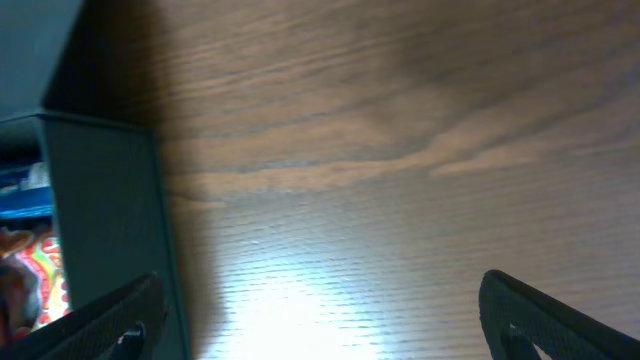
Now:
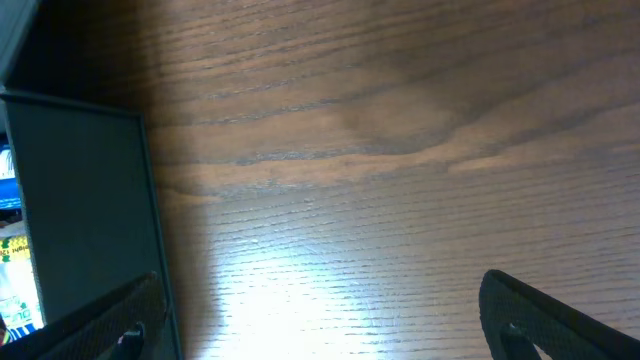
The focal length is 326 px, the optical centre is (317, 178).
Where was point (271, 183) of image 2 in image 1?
[269, 189]
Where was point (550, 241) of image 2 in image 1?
[523, 237]
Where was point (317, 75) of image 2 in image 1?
[308, 91]
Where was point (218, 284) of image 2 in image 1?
[222, 283]
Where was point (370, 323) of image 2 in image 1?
[362, 317]
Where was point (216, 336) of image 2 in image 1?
[221, 332]
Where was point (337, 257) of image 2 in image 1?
[330, 256]
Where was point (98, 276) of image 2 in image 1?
[115, 273]
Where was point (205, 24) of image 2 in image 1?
[209, 49]
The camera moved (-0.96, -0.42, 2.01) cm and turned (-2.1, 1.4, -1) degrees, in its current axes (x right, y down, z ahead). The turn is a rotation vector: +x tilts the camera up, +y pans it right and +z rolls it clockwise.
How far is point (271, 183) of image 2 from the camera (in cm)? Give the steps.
Same point in image 1: (269, 189)
Lens distortion: small
Corrected for the turn = (269, 189) rotated by (2.1, -1.4, 1) degrees = (261, 176)
Parallax in x = 261 - 271 = -10 px
Pixels from centre = 261 - 317 = -56 px
Depth = (focal length * move right - pixels from centre * move ahead) / parallax = (326 * (-0.96) - (-56) * 2.01) / (-10) = (-312.96 - (-112.56)) / (-10) = -200.4 / (-10) = 20.0 cm
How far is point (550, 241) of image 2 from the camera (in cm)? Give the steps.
Same point in image 1: (523, 237)
Lens distortion: small
Corrected for the turn = (523, 237) rotated by (2.1, -1.4, 1) degrees = (510, 227)
Parallax in x = 510 - 550 = -40 px
Pixels from centre = 510 - 317 = 193 px
Depth = (focal length * move right - pixels from centre * move ahead) / parallax = (326 * (-0.96) - 193 * 2.01) / (-40) = (-312.96 - 387.93) / (-40) = -700.89 / (-40) = 17.5 cm
